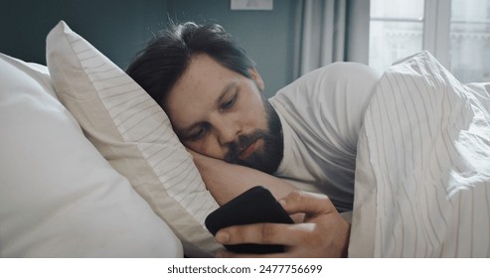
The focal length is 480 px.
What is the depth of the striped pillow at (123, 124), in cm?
67.3
